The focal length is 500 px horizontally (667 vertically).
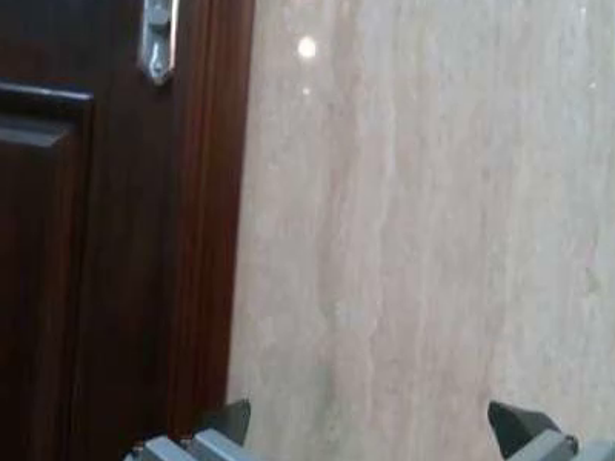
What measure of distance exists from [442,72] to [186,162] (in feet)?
0.822

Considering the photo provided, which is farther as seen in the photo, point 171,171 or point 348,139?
point 171,171

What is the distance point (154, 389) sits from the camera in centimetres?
57.1

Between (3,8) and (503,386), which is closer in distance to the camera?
(503,386)

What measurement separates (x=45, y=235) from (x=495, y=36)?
506 millimetres

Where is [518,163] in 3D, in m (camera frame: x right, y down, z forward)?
(0.209, -0.050, 0.481)

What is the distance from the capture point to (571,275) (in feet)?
1.570

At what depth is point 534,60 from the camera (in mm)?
484

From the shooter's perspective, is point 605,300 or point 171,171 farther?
point 171,171

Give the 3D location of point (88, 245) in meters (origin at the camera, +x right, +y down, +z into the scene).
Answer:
(-0.243, 0.012, 0.577)

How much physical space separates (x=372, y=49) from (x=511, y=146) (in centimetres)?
15.3

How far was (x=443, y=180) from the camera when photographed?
1.574 ft

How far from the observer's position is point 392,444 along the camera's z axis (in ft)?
1.546

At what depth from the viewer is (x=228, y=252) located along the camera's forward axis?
45.5 centimetres

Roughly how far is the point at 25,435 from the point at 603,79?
677 mm

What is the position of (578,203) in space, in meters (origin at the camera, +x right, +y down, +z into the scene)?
(0.271, -0.020, 0.481)

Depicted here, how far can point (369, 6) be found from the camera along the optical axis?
0.484 m

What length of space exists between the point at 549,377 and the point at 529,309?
2.14 inches

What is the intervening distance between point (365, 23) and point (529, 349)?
28.7 centimetres

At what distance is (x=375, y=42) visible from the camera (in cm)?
48.3

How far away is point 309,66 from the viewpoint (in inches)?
18.97
